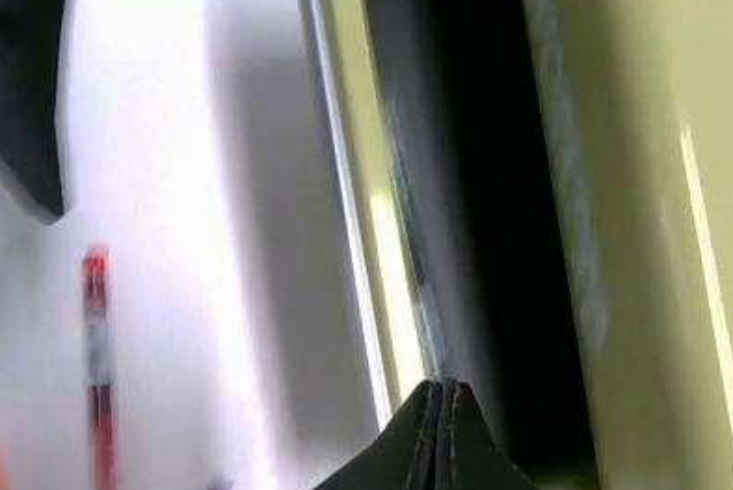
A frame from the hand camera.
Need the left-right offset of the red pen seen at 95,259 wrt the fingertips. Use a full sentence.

Compared with the fingertips, the red pen seen at 95,259 sits off to the side by 170 mm left.

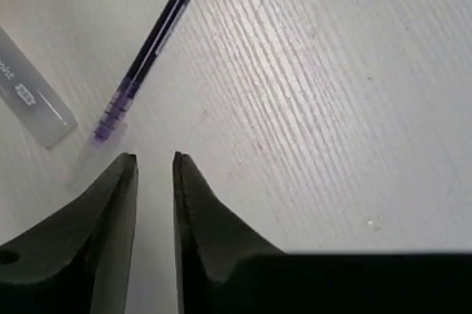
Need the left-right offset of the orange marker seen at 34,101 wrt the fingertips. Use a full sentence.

Compared with the fingertips, the orange marker seen at 34,101 sits off to the side by 68 mm left.

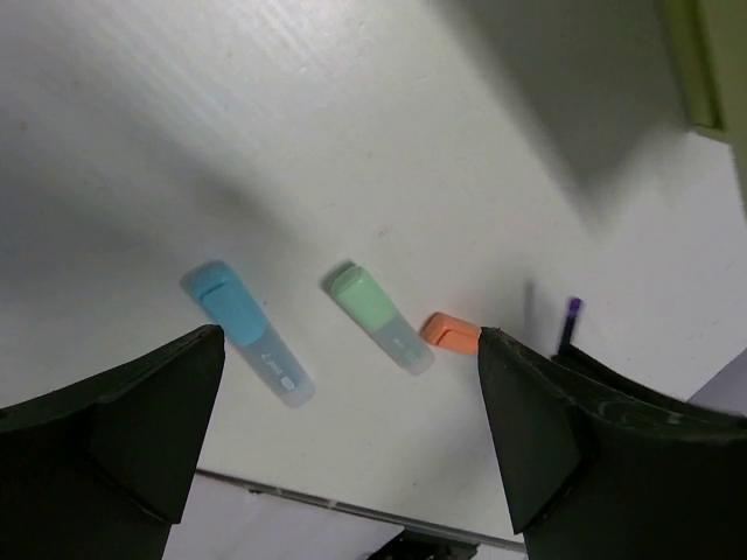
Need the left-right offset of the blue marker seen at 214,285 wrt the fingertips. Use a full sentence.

Compared with the fingertips, the blue marker seen at 214,285 sits off to the side by 69 mm left.

